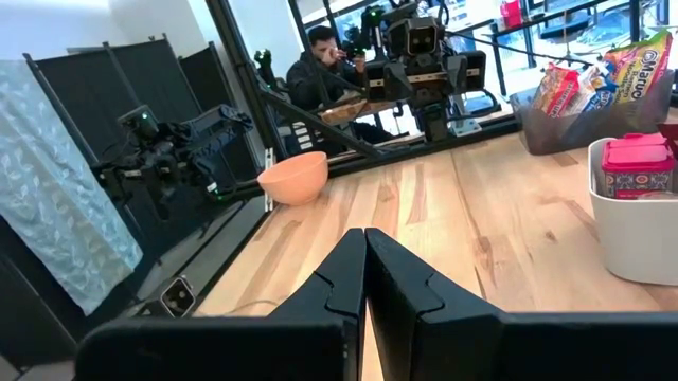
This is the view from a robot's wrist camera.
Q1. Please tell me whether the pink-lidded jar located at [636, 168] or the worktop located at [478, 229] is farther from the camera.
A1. The worktop

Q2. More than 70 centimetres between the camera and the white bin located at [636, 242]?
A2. No

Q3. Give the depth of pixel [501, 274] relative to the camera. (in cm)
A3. 34.1 centimetres

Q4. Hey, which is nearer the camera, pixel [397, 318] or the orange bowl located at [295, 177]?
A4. Pixel [397, 318]

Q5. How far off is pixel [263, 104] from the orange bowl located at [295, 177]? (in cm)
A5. 23.1 centimetres

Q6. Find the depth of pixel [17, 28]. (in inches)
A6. 113.5 inches

